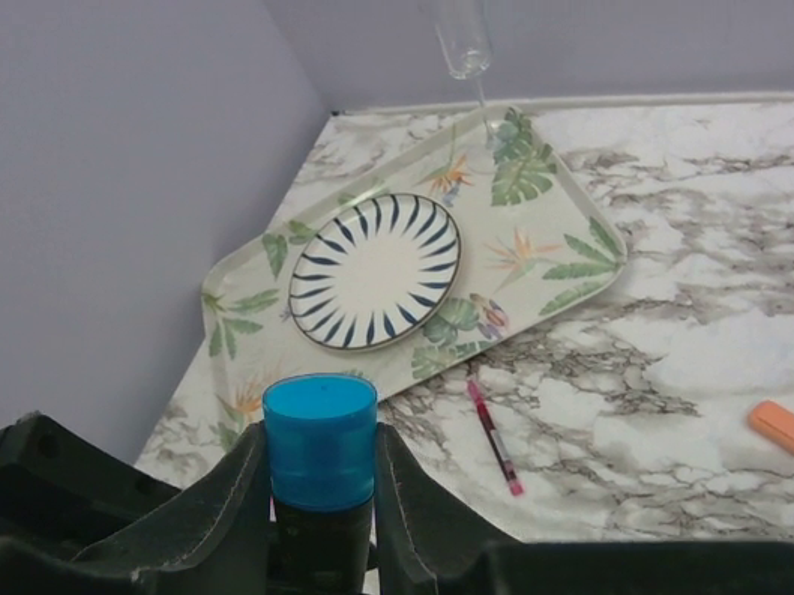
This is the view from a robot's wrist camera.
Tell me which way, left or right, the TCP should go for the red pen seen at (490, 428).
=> Right
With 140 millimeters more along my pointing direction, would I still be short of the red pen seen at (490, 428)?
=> Yes
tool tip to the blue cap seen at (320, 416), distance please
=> 2.1 centimeters
